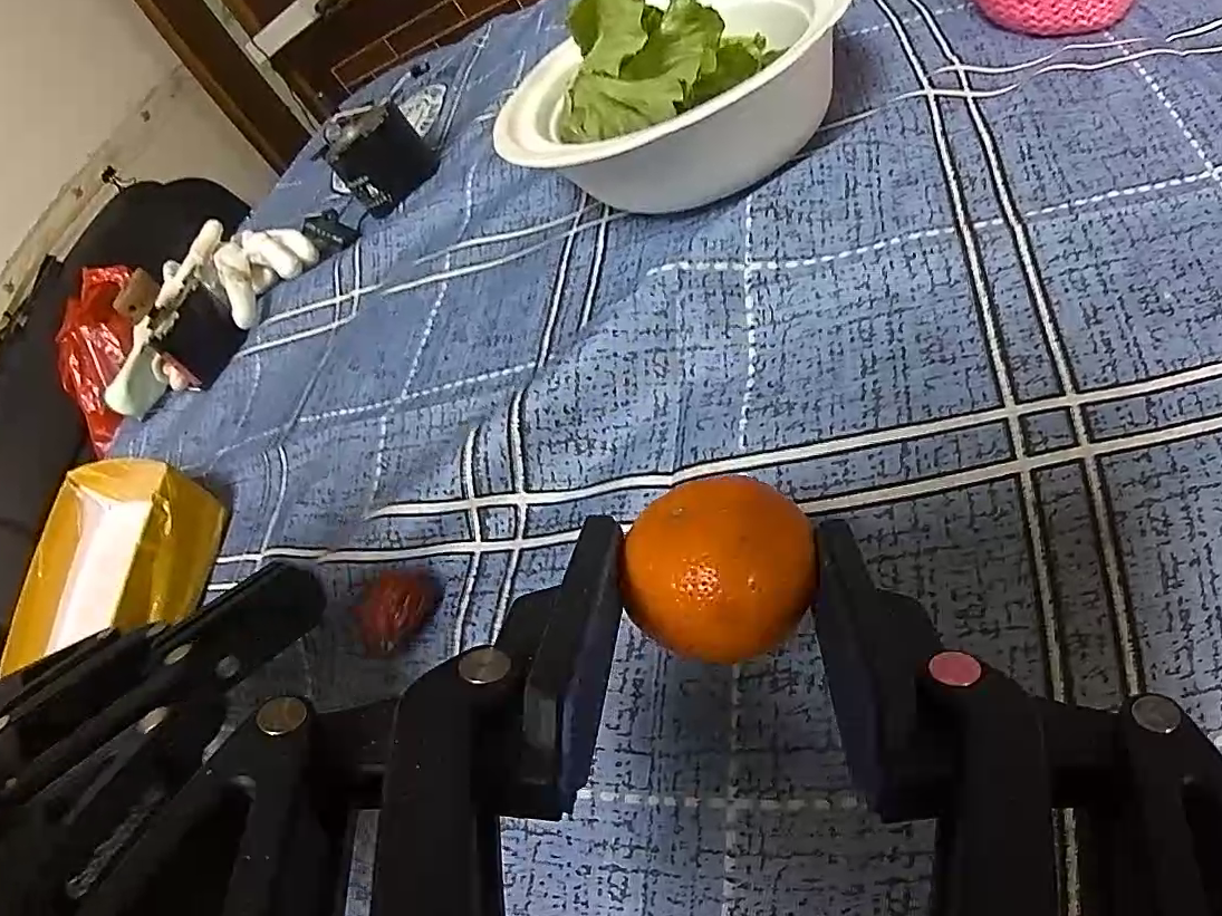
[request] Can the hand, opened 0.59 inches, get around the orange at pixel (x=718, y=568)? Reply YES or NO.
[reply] NO
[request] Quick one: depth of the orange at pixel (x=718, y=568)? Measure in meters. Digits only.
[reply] 0.102
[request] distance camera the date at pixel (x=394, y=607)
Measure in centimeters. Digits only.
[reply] 18.4
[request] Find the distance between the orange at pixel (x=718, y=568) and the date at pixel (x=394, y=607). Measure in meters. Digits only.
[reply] 0.135
